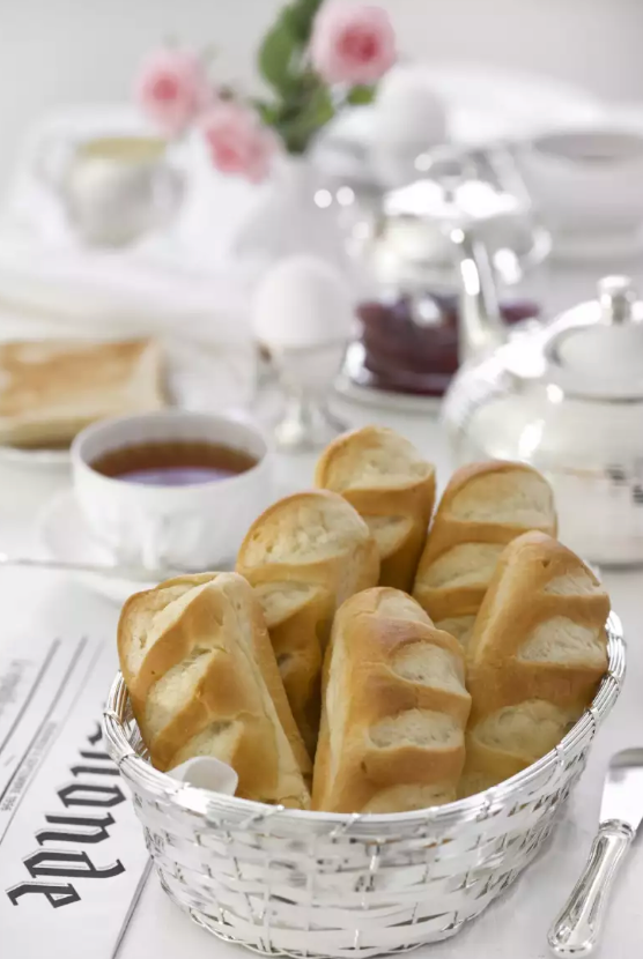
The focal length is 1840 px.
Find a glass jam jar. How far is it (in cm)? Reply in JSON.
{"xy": [433, 270], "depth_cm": 113.7}
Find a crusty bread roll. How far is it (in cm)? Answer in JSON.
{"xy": [307, 585], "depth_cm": 67.2}
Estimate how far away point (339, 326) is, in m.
0.955
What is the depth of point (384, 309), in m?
1.015
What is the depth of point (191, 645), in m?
0.639
